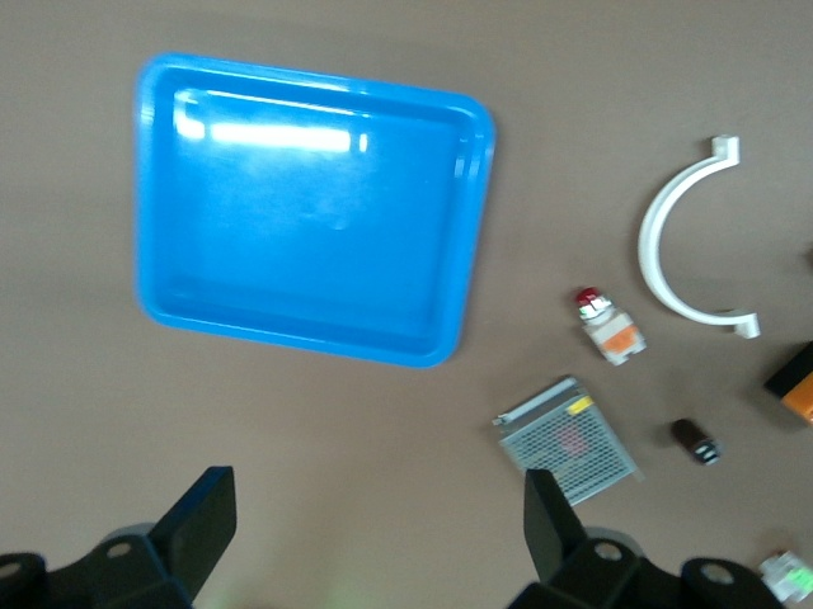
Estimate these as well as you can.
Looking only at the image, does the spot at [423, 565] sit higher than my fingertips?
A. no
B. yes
A.
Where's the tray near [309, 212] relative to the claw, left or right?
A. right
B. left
B.
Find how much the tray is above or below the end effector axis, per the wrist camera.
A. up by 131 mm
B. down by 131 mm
A.
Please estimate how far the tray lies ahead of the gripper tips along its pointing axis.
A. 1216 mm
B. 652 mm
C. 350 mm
C.
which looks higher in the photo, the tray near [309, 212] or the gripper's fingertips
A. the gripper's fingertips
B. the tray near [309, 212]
B.
